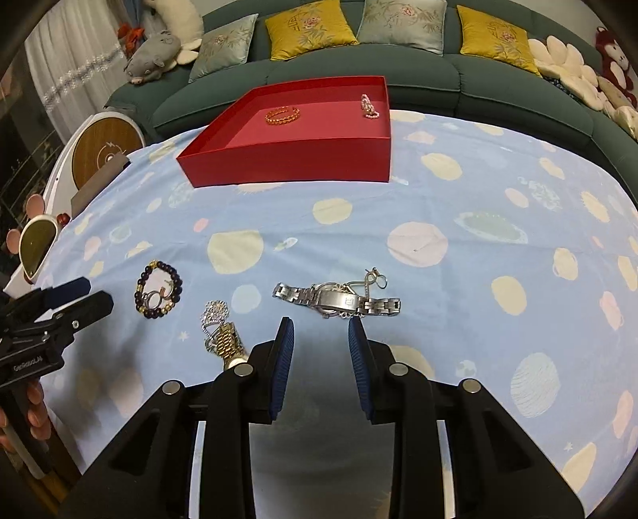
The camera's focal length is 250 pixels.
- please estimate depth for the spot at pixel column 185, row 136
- 0.385 meters
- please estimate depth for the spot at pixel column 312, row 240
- 0.192 meters
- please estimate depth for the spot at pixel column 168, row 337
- 0.162 meters
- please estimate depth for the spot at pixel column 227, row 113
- 0.309 meters
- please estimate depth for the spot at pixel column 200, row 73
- 0.957 meters
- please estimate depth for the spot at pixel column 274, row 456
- 0.107 meters
